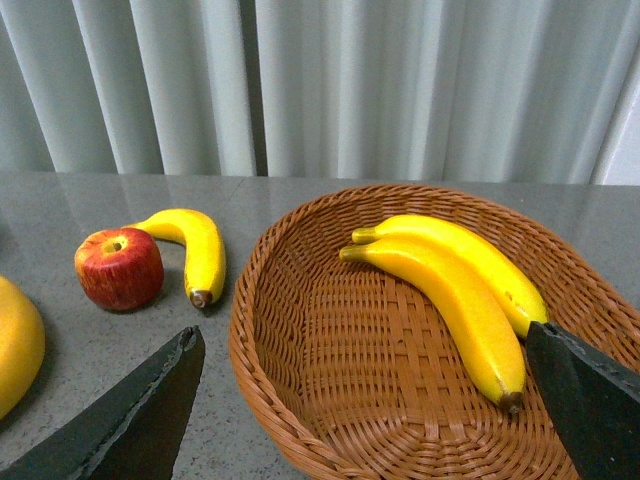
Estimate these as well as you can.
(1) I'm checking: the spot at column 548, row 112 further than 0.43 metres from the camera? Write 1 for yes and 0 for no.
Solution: 1
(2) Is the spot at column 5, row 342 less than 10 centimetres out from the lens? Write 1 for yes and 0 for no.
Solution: 0
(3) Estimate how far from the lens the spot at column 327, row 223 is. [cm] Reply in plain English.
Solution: Looking through the camera, the spot at column 327, row 223 is about 40.2 centimetres away.
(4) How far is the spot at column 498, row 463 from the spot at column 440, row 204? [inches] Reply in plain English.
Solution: In the real scene, the spot at column 498, row 463 and the spot at column 440, row 204 are separated by 10.0 inches, point to point.
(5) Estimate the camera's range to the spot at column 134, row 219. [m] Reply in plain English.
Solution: The spot at column 134, row 219 has a depth from the camera of 0.519 metres.
